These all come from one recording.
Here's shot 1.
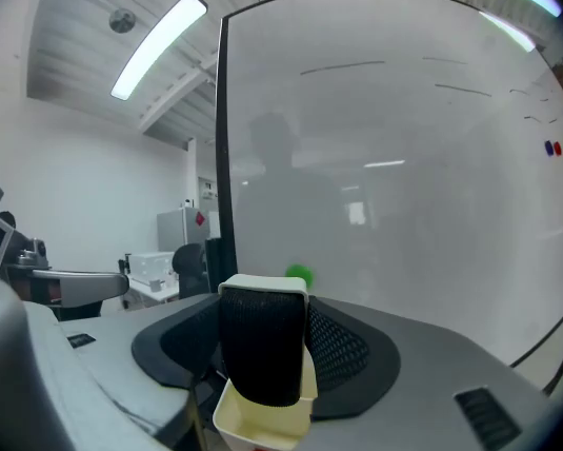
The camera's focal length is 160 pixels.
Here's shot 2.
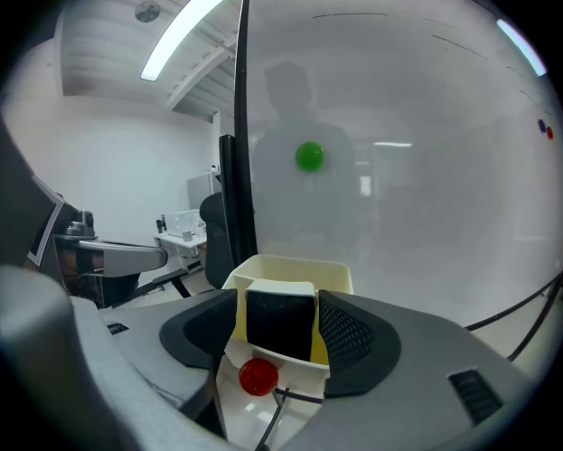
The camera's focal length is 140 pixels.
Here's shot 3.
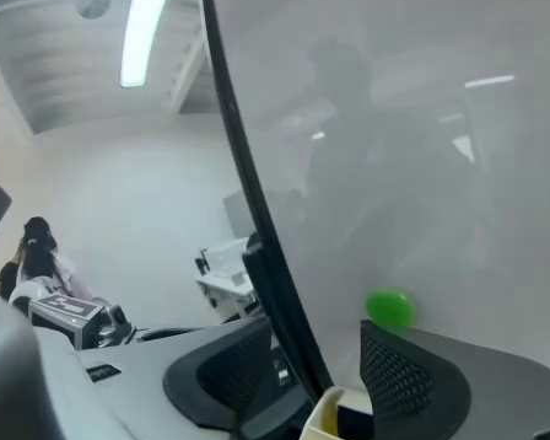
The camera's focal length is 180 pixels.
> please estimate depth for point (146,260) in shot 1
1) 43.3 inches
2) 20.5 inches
1
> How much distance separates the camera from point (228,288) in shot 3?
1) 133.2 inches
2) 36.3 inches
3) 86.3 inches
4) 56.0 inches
4
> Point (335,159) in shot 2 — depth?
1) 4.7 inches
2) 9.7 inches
1
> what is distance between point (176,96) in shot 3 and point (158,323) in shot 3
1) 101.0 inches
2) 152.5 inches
1
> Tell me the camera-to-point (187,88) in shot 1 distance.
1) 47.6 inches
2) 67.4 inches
1
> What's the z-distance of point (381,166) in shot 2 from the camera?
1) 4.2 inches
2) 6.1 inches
1
